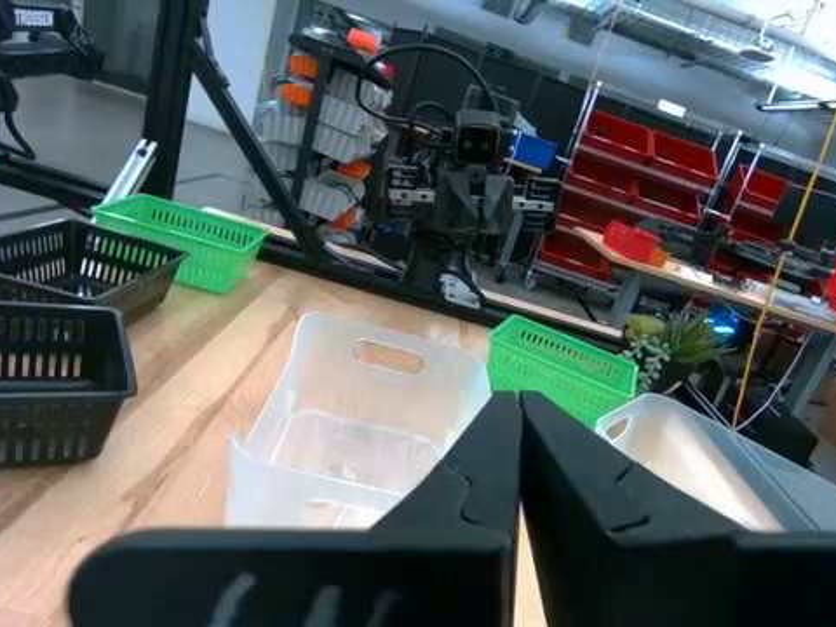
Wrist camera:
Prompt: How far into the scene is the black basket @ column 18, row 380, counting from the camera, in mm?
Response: 351 millimetres.

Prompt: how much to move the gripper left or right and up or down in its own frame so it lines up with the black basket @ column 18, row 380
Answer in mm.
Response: Left 288 millimetres, down 106 millimetres.

